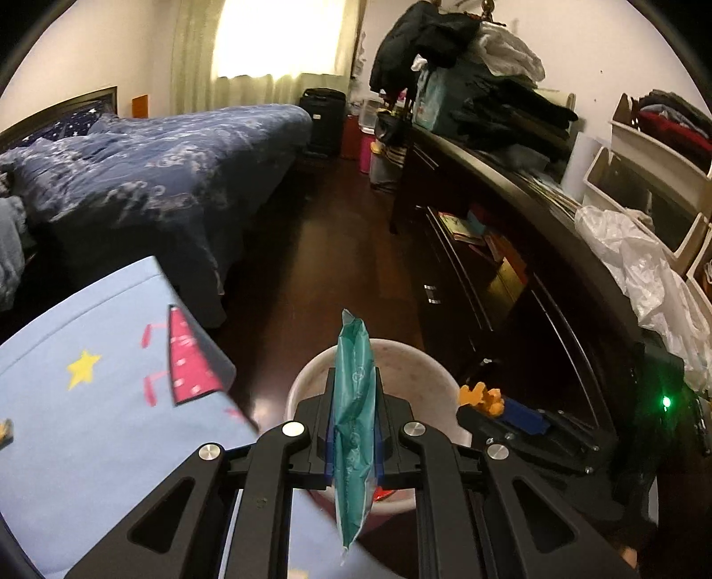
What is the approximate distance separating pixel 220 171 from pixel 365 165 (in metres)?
1.943

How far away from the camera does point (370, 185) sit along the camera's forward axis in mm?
2009

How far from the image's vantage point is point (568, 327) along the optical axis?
29.4 centimetres

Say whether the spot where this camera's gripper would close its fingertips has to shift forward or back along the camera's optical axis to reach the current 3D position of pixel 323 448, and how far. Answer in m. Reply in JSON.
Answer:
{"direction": "back", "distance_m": 0.059}

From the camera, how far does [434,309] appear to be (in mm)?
813

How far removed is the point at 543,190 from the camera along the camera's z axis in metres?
0.447

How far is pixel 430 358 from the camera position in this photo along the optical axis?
34.5 cm

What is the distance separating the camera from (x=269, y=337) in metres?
0.844

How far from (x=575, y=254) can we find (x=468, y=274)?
1.177 feet

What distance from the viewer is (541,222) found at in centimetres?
34.8

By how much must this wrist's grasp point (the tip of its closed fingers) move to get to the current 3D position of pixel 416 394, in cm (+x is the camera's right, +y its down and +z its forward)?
(9.7, 9.6, 25.4)

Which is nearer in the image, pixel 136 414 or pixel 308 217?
pixel 136 414

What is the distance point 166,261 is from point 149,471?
50.2 centimetres

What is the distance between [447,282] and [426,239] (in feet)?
0.772

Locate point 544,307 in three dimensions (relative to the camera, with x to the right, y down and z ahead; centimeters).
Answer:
(30.2, 0.3, 35.0)

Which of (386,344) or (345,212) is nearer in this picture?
(386,344)

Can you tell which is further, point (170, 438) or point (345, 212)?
point (345, 212)

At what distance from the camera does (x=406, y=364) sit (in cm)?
37.0

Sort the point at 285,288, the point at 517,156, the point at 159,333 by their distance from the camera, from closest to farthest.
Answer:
the point at 159,333 < the point at 517,156 < the point at 285,288

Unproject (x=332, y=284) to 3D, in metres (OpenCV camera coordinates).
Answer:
(-0.073, -0.086, 1.078)

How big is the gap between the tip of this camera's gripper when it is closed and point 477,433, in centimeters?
10.0

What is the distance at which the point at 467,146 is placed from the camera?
24.97 inches

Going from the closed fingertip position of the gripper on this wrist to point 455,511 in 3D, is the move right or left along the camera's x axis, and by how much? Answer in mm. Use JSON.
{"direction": "right", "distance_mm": 22}

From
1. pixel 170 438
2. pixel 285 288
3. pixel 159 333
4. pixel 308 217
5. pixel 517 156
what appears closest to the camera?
pixel 170 438

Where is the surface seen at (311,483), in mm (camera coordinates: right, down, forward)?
(-11, 48, 63)

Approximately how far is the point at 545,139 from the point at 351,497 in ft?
2.618

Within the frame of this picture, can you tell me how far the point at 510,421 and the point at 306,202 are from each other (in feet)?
5.440
